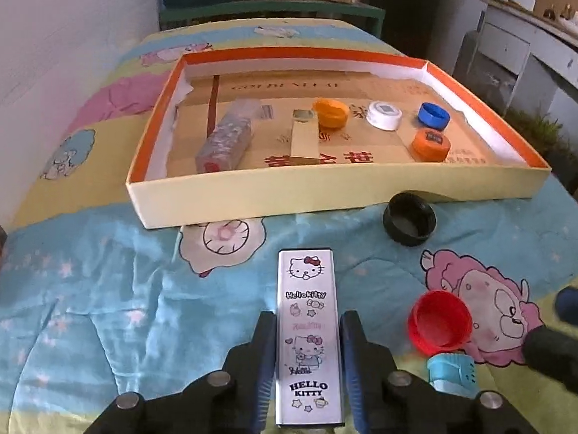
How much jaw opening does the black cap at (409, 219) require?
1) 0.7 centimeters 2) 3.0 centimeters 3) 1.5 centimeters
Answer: 2
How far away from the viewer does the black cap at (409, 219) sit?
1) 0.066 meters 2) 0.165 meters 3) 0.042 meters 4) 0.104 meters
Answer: 2
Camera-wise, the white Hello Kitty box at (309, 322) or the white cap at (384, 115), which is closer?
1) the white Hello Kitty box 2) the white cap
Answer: 1
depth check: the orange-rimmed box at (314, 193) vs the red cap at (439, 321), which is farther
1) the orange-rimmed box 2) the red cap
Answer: 1
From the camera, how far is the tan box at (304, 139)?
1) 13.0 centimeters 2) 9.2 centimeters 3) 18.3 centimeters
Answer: 3
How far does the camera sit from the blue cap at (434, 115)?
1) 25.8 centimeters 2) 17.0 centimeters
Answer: 1
